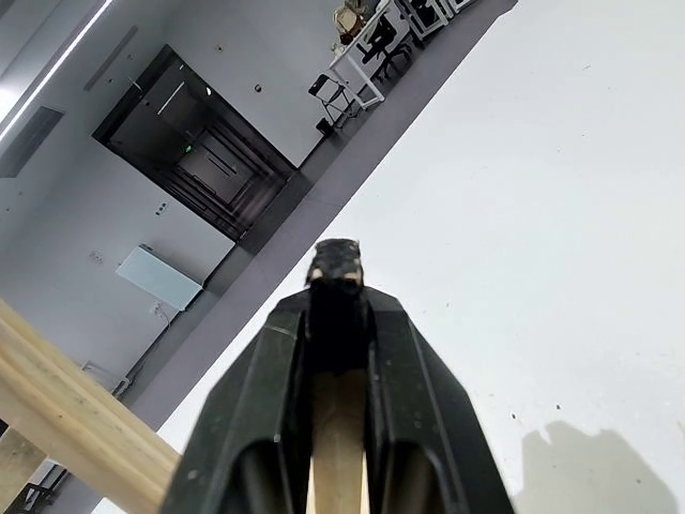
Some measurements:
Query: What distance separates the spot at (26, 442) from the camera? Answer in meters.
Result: Around 0.149 m.
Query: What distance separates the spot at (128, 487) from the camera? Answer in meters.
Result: Around 0.144 m.
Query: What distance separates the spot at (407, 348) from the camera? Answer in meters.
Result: Around 0.071 m.
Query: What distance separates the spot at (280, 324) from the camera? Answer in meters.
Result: Around 0.079 m.
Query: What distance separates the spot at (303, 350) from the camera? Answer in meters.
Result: Around 0.074 m.
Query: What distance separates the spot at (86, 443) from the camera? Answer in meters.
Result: Around 0.137 m.
